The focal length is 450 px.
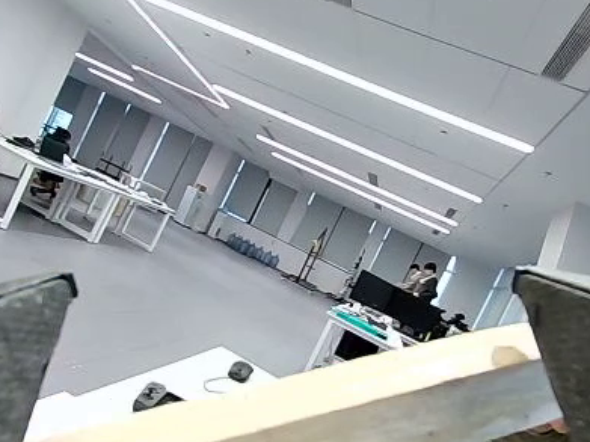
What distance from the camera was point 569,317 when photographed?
76 millimetres

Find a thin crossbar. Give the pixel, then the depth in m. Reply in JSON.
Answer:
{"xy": [285, 436], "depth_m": 0.093}

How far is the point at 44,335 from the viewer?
0.089 metres

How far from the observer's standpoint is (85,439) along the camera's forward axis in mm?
95

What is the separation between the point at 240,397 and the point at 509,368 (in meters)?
0.060

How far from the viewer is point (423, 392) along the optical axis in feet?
0.310

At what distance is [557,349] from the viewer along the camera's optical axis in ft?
0.259

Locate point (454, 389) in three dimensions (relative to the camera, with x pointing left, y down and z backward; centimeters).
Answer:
(-3.5, 3.7, -9.6)

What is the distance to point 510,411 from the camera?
10.5cm

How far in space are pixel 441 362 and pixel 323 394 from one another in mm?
28

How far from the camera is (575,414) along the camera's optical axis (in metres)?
0.075

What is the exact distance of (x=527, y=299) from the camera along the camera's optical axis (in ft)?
0.281

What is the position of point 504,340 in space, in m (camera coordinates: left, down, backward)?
(-0.049, 0.027, -0.101)
